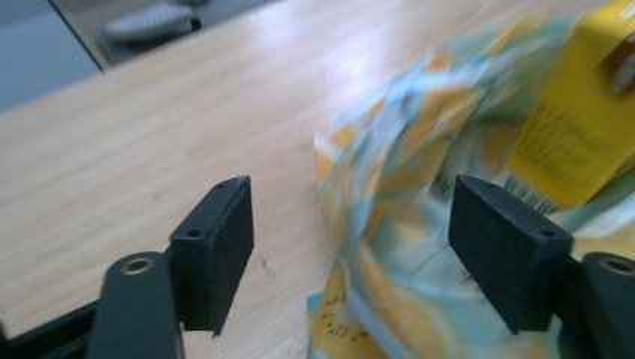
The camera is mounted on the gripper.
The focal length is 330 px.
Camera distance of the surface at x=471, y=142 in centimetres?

Approximately 19.4cm.

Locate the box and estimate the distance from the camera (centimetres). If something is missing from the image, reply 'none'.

x=577, y=142, 13.7cm

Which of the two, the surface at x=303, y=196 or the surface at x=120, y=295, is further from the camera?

The surface at x=303, y=196.

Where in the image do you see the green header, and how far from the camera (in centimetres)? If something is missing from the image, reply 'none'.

none

